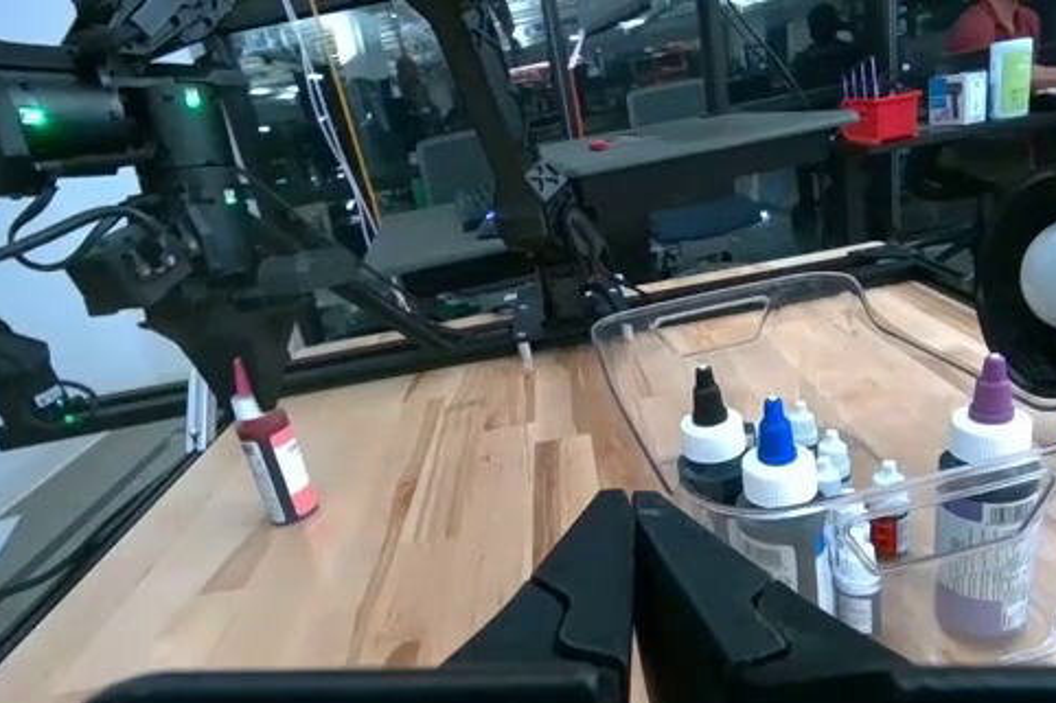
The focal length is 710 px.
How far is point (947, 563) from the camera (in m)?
0.279
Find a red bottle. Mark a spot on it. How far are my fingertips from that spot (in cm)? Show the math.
Where the fingertips would meet: at (637, 517), depth ~ 10.9 cm
Red bottle: at (261, 428), depth ~ 47.6 cm
Ahead = object depth - fingertip depth = 47.6 - 10.9 = 36.7 cm
Right of the fingertips ~ -21.7 cm
Down from the fingertips ~ 0.3 cm
Straight-line distance = sqrt(ahead**2 + right**2 + down**2) = sqrt(36.7**2 + (-21.7)**2 + 0.3**2) = 42.6 cm
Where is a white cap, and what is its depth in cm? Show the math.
Position in the image: (715, 445)
Edge pixels: (682, 442), (743, 432)
Apparent span = sqrt((743 - 682)**2 + (442 - 432)**2) = 62 px
True span ~ 2.6 cm
Depth = focal length * true span / apparent span = 710 * 2.6 / 62 = 29.8 cm
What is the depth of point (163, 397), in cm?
78.8
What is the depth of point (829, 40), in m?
2.962
